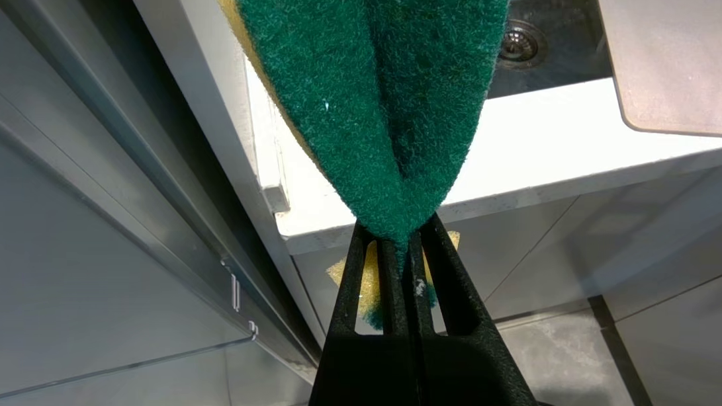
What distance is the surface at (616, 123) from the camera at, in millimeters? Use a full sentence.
The distance between the lens and the surface at (616, 123) is 400mm.
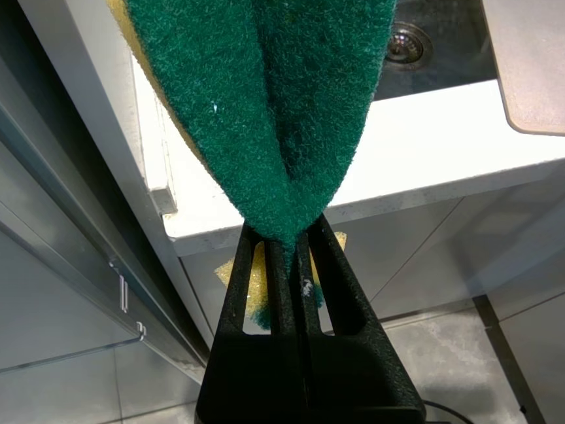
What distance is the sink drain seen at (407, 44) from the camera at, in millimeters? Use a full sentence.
The distance between the lens and the sink drain seen at (407, 44) is 780mm.
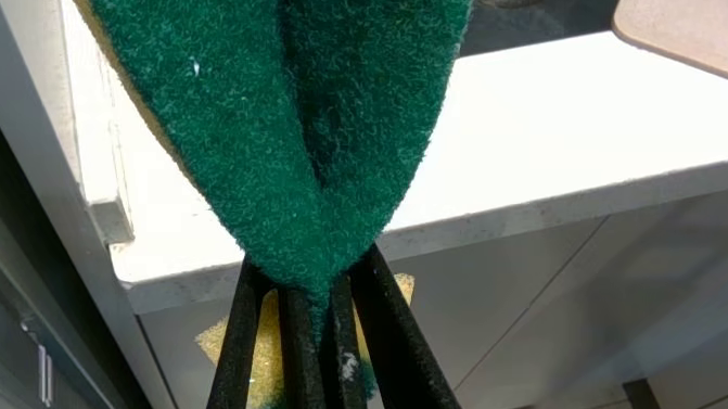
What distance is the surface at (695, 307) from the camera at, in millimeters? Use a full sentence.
The distance between the lens and the surface at (695, 307) is 795mm.
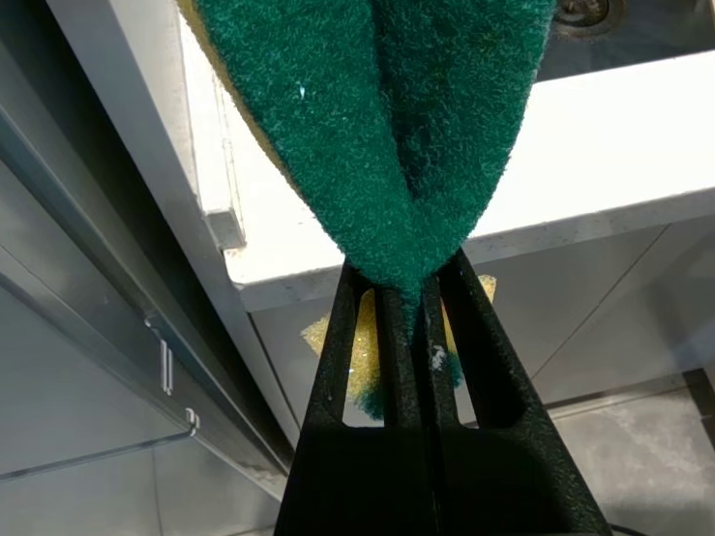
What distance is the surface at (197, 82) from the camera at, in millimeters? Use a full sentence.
The distance between the lens and the surface at (197, 82) is 329mm.
